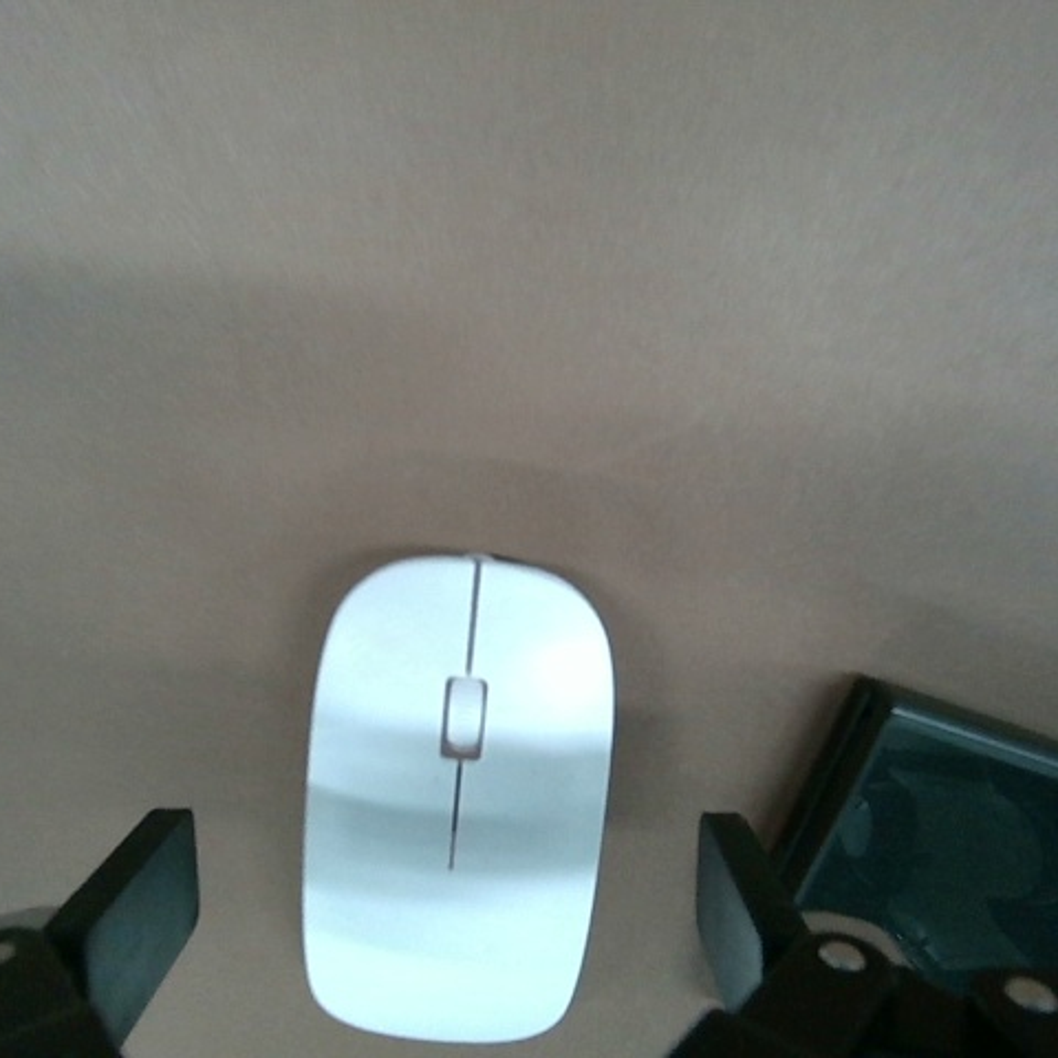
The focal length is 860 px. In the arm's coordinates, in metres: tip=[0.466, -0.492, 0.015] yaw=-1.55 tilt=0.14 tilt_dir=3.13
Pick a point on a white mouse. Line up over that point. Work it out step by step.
White mouse: pixel (457, 805)
Where the gripper would land: (447, 861)
Gap right in the picture ≈ 0.003 m
Gap up in the picture ≈ 0.015 m
Picture right, in the arm's axes = (cos(yaw), sin(yaw)) = (cos(-1.55), sin(-1.55)) = (0.021, -1.000)
Picture up, in the arm's axes = (-sin(yaw), cos(yaw)) = (1.000, 0.021)
Move = gap right × picture right + gap up × picture up = 0.003 × (0.021, -1.000) + 0.015 × (1.000, 0.021) = (0.015, -0.003) m
Goal = tip + move = (0.466, -0.492) + (0.015, -0.003) = (0.481, -0.495) m
Distance to move = √(0.015² + (-0.003)²) = 0.015 m
Lined up to begin with (within 0.02 m)? 0.015 < 0.02, so yes
